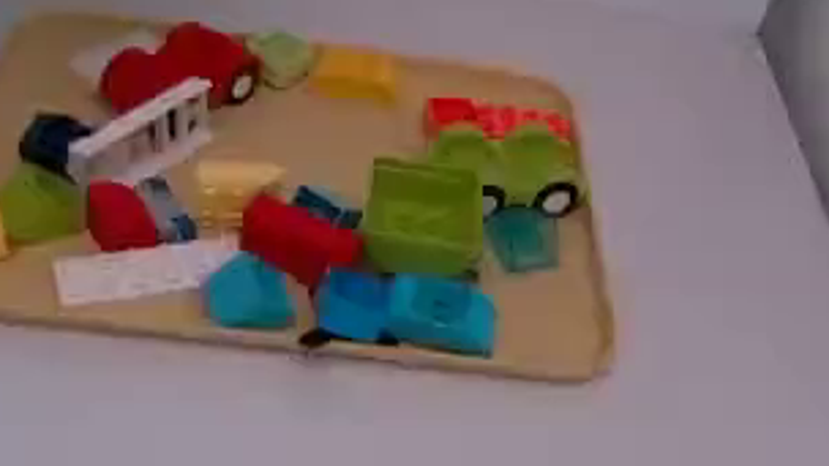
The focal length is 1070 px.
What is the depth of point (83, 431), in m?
0.495
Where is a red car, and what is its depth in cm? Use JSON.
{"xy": [194, 53], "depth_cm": 67.7}
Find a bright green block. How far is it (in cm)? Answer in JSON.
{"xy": [39, 203], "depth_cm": 56.3}
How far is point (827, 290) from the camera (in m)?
0.666
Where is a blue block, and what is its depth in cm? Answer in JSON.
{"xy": [244, 292], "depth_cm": 54.4}
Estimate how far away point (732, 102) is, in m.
0.807
